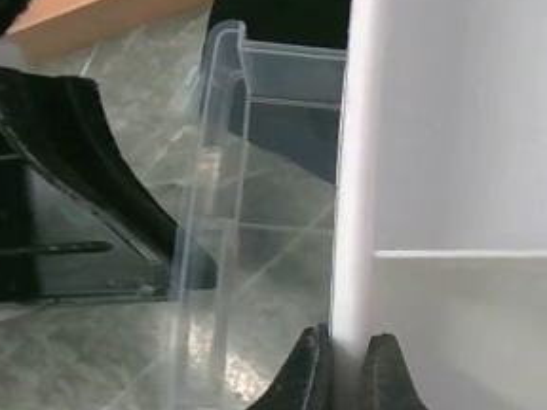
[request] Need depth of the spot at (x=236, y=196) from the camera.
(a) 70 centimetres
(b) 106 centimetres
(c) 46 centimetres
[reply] c
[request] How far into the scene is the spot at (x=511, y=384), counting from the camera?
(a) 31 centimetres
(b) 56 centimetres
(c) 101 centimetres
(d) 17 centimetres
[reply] d
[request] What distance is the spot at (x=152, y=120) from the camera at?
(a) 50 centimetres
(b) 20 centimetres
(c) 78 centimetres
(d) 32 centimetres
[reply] a
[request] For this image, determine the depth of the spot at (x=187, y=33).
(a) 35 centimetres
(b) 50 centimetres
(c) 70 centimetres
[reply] b
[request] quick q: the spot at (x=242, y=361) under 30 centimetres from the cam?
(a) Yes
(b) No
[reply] b
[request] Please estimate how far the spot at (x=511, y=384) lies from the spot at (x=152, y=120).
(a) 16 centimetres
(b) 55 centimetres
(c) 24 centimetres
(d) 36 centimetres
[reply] d
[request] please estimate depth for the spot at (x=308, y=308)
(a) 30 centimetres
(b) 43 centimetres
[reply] b
